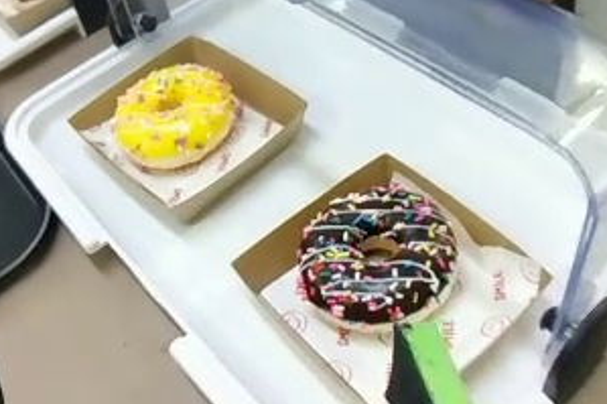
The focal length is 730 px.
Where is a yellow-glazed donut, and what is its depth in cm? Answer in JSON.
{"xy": [173, 116], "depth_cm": 53.5}
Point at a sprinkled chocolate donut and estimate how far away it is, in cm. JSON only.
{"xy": [372, 279], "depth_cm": 39.9}
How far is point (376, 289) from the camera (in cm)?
39.6
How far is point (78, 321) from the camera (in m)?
0.468
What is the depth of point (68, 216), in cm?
50.4
